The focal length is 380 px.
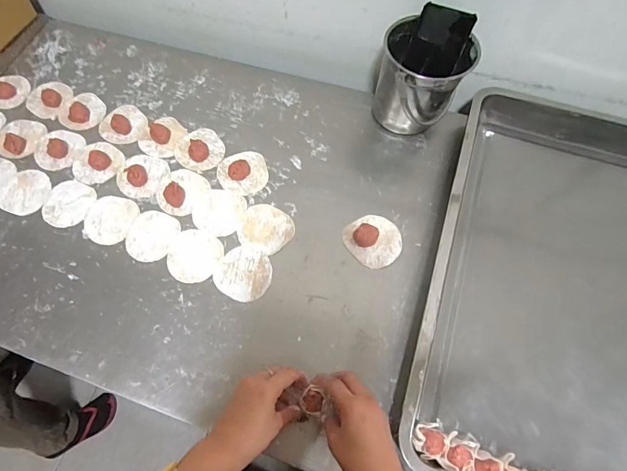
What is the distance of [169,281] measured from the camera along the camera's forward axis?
0.526 meters

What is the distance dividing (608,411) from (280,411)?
1.377 feet

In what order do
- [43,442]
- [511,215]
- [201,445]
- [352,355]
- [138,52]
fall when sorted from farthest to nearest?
[43,442]
[138,52]
[511,215]
[352,355]
[201,445]

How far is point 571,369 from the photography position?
0.554m

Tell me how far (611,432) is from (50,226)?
0.814 meters

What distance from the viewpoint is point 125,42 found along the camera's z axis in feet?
2.333

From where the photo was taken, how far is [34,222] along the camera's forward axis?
0.543 metres

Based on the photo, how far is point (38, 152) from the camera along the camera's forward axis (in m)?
0.588

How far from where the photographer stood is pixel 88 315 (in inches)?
19.50

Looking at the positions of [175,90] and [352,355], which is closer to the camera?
[352,355]

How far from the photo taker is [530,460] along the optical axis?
48.8cm

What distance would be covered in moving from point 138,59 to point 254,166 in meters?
0.338

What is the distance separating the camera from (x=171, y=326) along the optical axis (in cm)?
50.0

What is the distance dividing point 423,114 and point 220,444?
552 mm

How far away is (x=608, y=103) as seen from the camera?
0.680 metres

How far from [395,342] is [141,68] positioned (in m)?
0.656

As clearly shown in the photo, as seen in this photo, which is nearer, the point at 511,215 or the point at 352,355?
the point at 352,355

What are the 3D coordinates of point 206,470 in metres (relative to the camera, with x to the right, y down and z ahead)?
(-0.106, 0.229, 0.358)

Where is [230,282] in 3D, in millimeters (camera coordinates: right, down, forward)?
(-122, 68, 534)

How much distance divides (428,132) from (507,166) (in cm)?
13.4

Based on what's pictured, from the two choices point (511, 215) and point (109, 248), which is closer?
point (109, 248)

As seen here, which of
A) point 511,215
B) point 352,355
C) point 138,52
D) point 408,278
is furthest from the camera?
point 138,52

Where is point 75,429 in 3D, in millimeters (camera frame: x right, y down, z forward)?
(-712, 580, 1042)
